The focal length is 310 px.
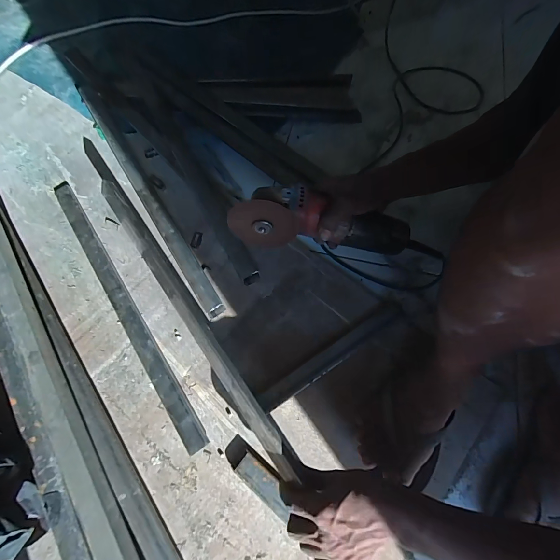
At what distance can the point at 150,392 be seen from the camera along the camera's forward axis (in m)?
0.53

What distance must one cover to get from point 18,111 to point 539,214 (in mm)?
1106

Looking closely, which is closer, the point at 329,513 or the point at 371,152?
the point at 329,513

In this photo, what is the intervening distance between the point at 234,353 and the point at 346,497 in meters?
0.27

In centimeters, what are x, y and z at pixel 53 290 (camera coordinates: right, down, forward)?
(-44.1, 2.1, 60.9)

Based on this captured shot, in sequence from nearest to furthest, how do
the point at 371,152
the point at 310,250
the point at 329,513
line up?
1. the point at 329,513
2. the point at 310,250
3. the point at 371,152

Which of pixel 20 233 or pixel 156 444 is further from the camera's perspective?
pixel 20 233

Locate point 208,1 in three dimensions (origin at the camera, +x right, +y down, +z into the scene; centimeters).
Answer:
(-23.9, -93.5, 104.9)

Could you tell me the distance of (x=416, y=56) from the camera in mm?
894

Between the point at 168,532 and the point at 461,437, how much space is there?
461 millimetres

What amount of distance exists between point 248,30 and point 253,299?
84.9cm

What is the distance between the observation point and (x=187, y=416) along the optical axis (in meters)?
0.50

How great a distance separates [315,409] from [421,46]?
1024 millimetres

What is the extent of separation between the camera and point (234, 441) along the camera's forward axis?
0.50 metres

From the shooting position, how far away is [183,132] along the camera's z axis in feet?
2.26

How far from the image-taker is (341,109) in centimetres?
74.7

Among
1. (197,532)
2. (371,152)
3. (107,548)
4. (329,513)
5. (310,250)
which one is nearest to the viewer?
(329,513)

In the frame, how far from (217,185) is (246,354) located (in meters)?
0.37

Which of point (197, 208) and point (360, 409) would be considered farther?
point (197, 208)

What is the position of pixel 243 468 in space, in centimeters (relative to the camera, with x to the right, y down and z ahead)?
(-5.5, 28.4, 47.2)

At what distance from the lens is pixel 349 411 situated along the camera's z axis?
506mm

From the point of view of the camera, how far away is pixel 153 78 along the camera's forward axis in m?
0.72

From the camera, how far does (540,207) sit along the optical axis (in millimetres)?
165
